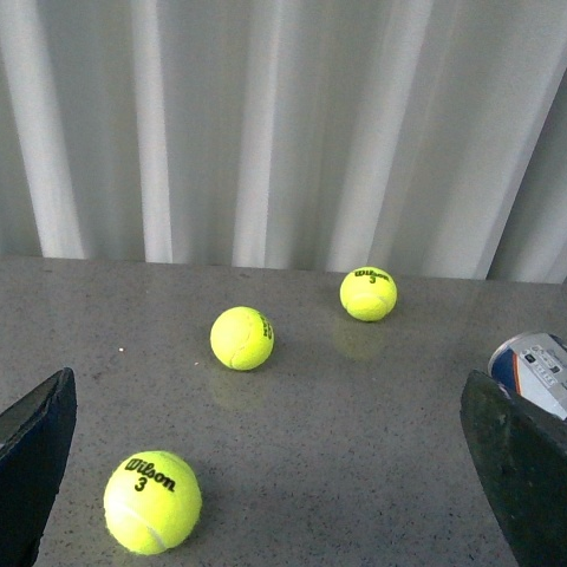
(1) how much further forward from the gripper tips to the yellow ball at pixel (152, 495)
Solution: Approx. 12.5 centimetres
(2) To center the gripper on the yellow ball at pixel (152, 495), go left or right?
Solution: Left
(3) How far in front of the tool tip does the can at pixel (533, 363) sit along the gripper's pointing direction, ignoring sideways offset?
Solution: Approx. 22.6 centimetres
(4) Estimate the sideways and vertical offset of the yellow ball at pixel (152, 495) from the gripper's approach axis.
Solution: Left by 5.4 centimetres, then down by 20.5 centimetres
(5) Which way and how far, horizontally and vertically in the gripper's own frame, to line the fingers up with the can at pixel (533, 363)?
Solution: Right by 24.9 centimetres, then down by 17.6 centimetres
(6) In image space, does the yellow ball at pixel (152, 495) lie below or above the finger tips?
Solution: Below
